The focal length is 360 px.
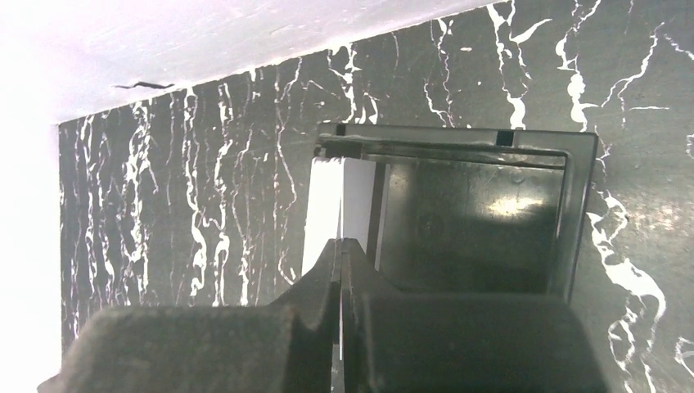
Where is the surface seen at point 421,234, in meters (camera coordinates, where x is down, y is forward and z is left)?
(0.025, 0.256, -0.053)

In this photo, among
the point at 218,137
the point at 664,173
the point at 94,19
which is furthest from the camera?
the point at 218,137

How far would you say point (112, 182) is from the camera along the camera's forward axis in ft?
1.690

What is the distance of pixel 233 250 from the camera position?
14.74 inches

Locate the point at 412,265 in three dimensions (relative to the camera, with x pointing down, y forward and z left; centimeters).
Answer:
(4.8, 26.0, -4.7)

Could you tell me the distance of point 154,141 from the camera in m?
0.455

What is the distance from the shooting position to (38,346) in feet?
2.082

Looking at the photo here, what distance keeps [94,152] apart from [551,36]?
0.616 meters

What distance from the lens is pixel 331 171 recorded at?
239 millimetres

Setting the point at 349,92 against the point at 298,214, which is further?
the point at 298,214

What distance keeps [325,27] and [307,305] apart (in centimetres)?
25.9

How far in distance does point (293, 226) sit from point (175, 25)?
191mm

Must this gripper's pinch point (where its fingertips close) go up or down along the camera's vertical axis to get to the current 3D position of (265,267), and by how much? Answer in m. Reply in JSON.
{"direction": "down", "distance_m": 0.047}

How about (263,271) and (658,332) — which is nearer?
(658,332)

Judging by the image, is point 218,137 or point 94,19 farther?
point 218,137

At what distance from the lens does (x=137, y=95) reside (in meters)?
0.457

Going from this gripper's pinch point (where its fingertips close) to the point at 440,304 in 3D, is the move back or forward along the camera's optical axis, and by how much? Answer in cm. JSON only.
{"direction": "back", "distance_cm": 11.6}

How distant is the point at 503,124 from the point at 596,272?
0.343 feet

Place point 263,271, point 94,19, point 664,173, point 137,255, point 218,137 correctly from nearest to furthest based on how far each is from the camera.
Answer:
point 664,173, point 94,19, point 263,271, point 218,137, point 137,255

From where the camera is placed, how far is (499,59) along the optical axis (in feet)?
0.765

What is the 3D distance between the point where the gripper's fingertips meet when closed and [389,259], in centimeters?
12.8

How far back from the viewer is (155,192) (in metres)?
0.454

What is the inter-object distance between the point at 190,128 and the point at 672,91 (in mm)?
424

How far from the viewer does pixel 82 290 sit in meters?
0.573

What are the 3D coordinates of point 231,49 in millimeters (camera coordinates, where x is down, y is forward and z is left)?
(-137, 322, 106)

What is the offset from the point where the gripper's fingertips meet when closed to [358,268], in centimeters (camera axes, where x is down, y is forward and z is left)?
(0.1, -4.5, -0.5)

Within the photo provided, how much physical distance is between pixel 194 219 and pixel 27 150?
0.458m
